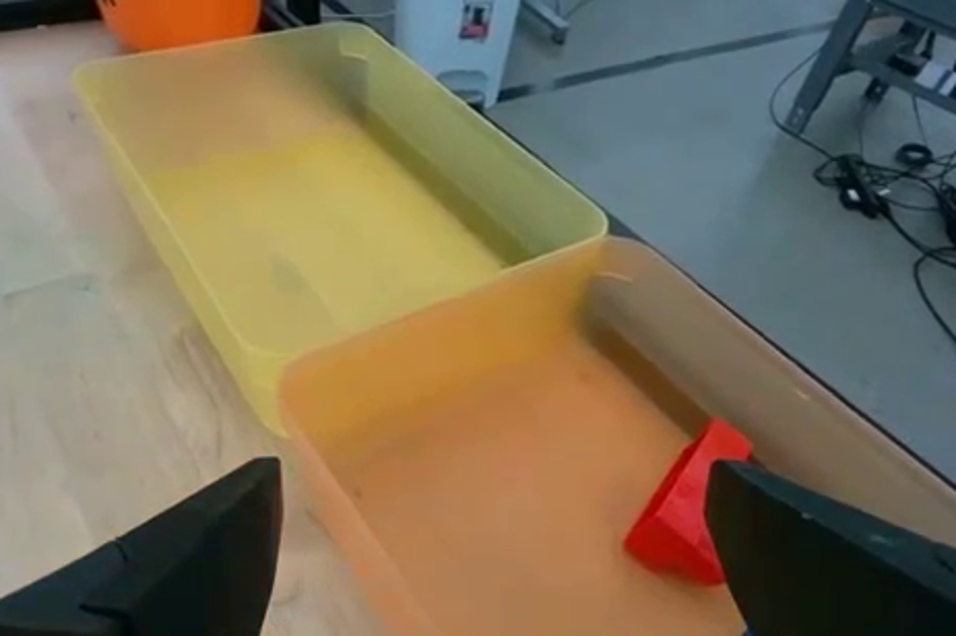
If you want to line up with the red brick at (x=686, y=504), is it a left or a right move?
Right.
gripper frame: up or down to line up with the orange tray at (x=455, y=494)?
Down.
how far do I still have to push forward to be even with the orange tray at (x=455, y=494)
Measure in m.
Around 0.160 meters.
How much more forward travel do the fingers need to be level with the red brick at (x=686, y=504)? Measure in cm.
Around 13.0 centimeters.
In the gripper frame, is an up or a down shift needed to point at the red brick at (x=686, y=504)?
Down.
